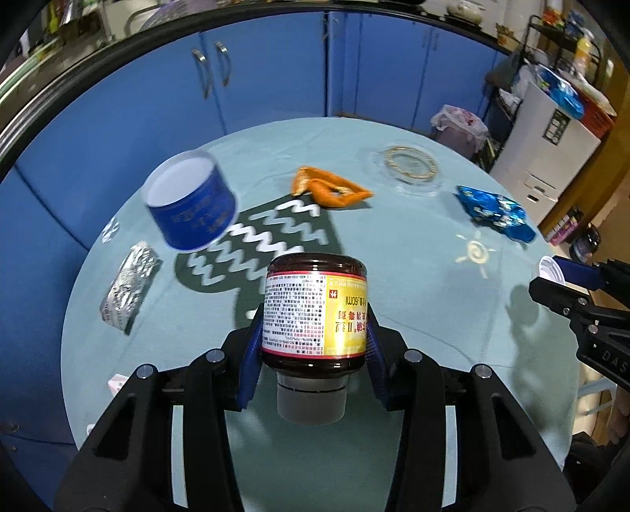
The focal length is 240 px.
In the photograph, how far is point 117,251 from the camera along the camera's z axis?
195 mm

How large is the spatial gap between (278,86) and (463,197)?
0.636m

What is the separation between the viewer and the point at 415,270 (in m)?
0.176

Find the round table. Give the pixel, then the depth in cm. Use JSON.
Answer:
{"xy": [393, 452], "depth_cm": 10.6}

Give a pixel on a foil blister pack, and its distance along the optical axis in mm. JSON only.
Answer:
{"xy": [128, 284], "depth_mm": 148}

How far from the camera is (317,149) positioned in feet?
0.853

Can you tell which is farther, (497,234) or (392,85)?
(392,85)

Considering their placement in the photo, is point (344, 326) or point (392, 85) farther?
point (392, 85)

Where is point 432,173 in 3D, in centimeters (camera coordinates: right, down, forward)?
(12.8, -8.7, 23.2)

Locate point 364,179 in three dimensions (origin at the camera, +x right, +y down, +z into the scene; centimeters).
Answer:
(4.9, -7.3, 23.0)

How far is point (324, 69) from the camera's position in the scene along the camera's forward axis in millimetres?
864

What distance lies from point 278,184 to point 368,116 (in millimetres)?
1431

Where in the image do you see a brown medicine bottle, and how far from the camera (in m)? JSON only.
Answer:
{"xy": [314, 307], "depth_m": 0.082}

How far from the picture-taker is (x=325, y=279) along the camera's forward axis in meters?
0.085

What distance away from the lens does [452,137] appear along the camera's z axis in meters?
1.034

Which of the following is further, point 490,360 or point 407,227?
point 407,227

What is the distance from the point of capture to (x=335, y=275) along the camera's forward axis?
0.086m

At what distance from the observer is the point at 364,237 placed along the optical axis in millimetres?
192

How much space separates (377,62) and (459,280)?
1395 mm

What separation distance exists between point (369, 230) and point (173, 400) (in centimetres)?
17.8
